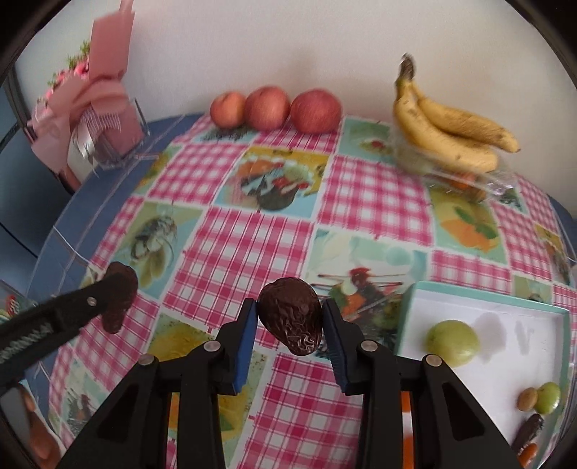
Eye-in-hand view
> Distance from camera to the point at <185, 178>: does it exceed 50 centimeters? Return a boolean.
false
> Distance from camera to the point at <155, 180>: does it exceed 10 centimeters? Return a boolean.
true
> Distance from camera to the point at <310, 275>: does it exceed 8.8 centimeters? Return a boolean.
true
> Distance from camera to the point at <449, 113>: does it exceed 10 centimeters? Return a boolean.
true
> Distance from camera to the point at <149, 95>: does it exceed 20 centimeters? Return a boolean.
true
> Distance from camera to the point at <157, 117>: does it exceed 20 centimeters? Return a boolean.
true
> How far away does the point at <263, 403> sit from the point where this was shot? No need to be exact.
14 centimeters
